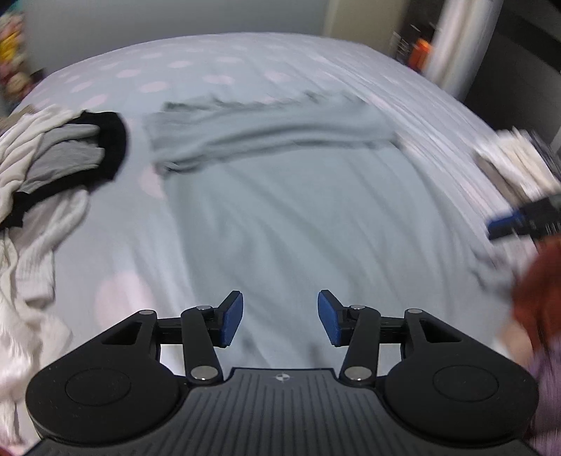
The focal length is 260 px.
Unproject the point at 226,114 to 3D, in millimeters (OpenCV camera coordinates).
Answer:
(-97, -205, 406)

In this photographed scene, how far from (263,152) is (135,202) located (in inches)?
7.46

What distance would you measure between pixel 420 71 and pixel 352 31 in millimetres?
1633

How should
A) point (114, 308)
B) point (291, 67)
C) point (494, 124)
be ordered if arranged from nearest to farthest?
1. point (114, 308)
2. point (291, 67)
3. point (494, 124)

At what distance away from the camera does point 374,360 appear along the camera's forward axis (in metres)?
0.065

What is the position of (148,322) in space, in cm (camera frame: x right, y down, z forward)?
(-4.9, 3.2, 8.2)

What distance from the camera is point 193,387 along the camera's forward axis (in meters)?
0.056

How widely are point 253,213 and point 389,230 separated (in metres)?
0.168

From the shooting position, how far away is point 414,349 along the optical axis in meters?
0.066

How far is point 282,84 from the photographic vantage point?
0.540 metres

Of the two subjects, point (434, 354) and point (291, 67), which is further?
point (291, 67)

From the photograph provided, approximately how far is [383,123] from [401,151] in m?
0.066

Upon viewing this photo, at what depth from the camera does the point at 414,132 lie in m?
0.509

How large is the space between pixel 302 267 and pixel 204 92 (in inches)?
16.91

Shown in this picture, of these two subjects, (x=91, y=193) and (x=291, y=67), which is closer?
(x=91, y=193)

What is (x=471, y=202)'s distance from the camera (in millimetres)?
391

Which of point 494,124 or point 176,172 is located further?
point 494,124

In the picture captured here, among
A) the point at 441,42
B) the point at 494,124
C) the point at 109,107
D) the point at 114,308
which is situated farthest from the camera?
the point at 441,42

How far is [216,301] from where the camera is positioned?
0.226 m

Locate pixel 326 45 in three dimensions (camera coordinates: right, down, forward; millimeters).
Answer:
(192, -837, 924)

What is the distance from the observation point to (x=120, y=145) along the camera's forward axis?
329 mm

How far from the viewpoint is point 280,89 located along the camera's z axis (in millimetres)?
520

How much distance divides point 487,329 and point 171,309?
36.9cm
